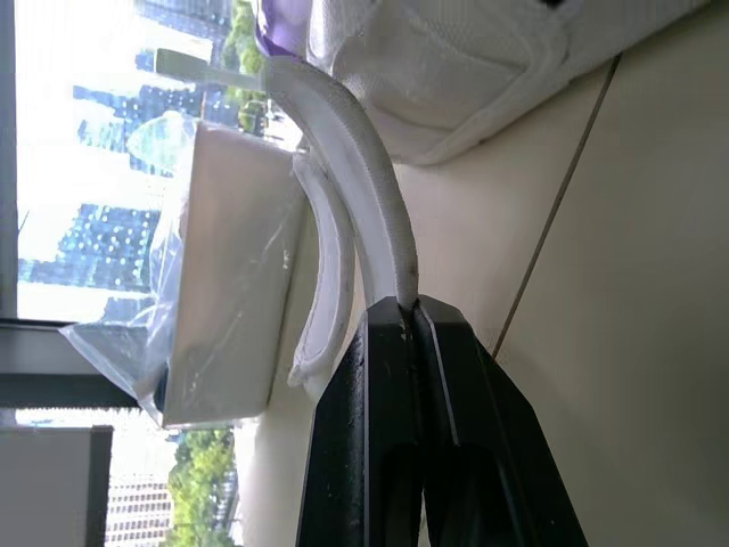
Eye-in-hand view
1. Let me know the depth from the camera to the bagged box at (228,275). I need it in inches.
approx. 14.9 in
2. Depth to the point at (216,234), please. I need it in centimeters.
approx. 36.1 cm
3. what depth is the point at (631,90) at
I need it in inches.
approx. 4.1 in
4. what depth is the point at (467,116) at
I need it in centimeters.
approx. 15.2 cm
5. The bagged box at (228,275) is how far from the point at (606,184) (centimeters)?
approx. 32.3 cm
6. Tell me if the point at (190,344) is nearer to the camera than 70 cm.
yes
